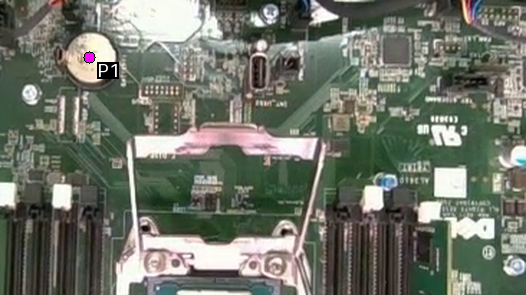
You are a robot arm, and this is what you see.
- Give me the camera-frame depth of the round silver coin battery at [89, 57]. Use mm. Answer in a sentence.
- I'd say 223 mm.
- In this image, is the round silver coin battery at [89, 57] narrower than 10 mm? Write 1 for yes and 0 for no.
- 0
